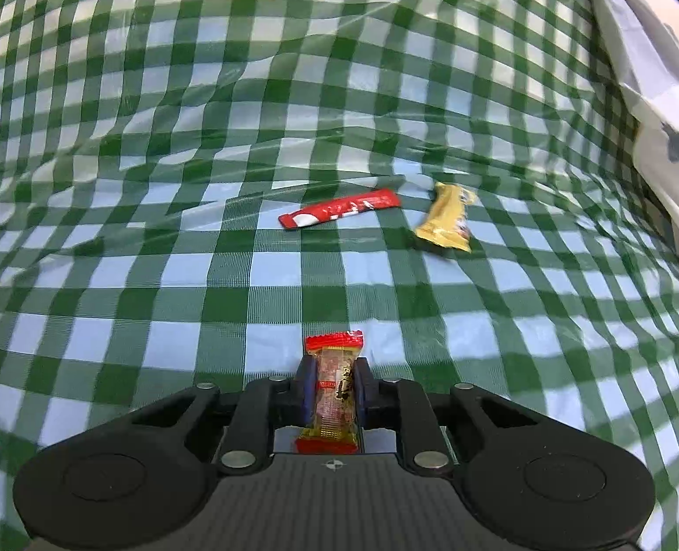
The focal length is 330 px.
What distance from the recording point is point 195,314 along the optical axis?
0.17 metres

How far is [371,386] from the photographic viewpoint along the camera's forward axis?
10.1cm

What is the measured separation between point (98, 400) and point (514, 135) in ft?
1.55

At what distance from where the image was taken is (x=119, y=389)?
0.441ft

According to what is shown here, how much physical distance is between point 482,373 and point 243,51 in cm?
35.2

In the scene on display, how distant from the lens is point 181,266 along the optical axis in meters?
0.20

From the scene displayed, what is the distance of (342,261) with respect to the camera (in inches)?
8.45

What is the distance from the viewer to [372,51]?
11.48 inches

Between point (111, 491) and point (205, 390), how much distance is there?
4.6 centimetres

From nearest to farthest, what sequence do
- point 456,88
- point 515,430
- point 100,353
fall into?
point 515,430 < point 100,353 < point 456,88

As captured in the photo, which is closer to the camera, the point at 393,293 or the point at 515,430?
the point at 515,430

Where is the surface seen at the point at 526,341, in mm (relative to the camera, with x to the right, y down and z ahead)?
(119, 41, 182)

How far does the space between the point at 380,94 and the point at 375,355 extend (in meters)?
0.28

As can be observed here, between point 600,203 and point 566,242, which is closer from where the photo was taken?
point 566,242

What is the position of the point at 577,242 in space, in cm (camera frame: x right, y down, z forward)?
(25.2, -3.7, 27.9)

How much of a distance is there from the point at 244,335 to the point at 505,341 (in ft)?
0.50

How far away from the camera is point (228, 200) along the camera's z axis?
25.1 centimetres

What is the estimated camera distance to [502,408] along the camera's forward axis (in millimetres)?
74

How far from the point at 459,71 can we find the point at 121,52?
1.277 feet

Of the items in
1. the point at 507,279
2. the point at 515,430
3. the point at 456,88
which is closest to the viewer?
the point at 515,430

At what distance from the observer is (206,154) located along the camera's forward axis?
281 millimetres

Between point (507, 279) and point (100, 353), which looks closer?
point (100, 353)

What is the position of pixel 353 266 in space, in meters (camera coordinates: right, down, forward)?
(0.009, -0.006, 0.212)
